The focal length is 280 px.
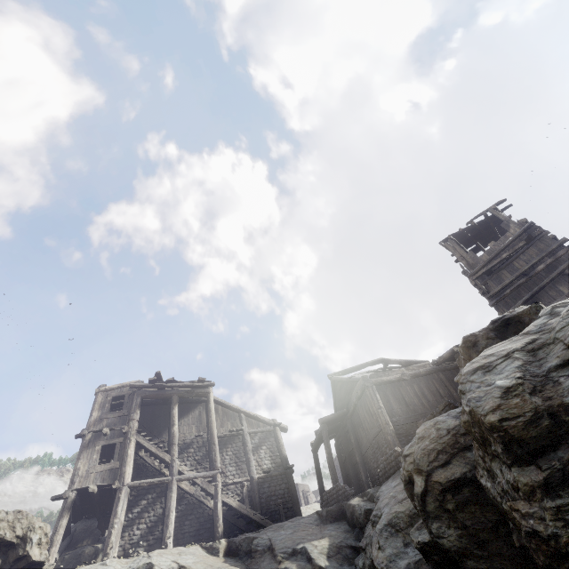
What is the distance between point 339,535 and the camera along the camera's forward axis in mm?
11734

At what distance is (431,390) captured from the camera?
17328 millimetres

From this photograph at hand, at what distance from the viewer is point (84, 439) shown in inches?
607

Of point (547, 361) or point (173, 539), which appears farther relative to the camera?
point (173, 539)

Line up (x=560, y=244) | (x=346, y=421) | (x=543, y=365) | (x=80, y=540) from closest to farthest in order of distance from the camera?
(x=543, y=365) < (x=560, y=244) < (x=80, y=540) < (x=346, y=421)

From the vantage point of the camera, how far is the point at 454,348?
16766 millimetres

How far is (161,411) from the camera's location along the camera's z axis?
64.6 ft

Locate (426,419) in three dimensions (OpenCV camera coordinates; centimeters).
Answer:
(484, 460, 971)

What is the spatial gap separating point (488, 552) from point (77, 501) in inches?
714

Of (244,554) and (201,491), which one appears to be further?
(201,491)

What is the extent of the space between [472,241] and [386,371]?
365 inches

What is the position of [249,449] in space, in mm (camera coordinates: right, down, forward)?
(-2401, 11277, 19453)

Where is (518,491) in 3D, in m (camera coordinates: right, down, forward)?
(2.63, 2.32, 3.20)

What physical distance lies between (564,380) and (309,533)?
1332cm

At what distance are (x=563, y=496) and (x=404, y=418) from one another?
14660mm

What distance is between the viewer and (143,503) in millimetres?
15750

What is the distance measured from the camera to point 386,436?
49.2ft

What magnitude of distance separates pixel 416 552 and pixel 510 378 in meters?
6.00

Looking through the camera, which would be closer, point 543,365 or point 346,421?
point 543,365

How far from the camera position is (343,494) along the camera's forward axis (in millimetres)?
13562

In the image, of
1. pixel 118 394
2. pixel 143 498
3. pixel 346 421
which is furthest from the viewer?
pixel 346 421

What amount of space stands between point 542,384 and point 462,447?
107 inches

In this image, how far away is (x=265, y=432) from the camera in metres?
20.9
